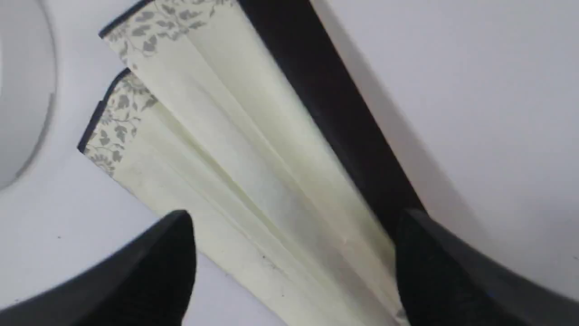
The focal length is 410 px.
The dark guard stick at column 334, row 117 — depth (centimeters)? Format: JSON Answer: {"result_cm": 17.2}
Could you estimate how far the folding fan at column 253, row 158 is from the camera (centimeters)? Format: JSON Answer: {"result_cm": 18.9}
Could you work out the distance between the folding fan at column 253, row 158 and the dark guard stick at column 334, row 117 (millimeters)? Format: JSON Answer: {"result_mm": 43}
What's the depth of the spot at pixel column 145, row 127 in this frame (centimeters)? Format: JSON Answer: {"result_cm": 21.8}
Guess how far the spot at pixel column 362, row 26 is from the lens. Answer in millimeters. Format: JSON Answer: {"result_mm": 175}
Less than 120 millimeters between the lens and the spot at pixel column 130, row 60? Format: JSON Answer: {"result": false}
